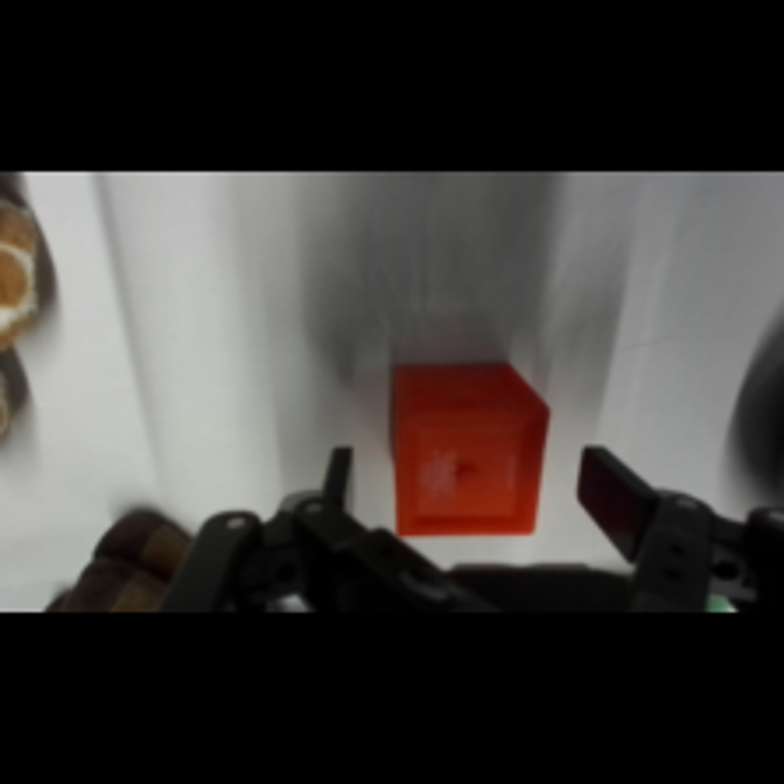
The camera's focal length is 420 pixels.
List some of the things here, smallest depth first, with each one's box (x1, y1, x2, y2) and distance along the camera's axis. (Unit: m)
- red cube: [392, 364, 550, 536]; 0.153 m
- brown and white object: [0, 200, 38, 350]; 0.165 m
- black round object: [732, 318, 784, 500]; 0.205 m

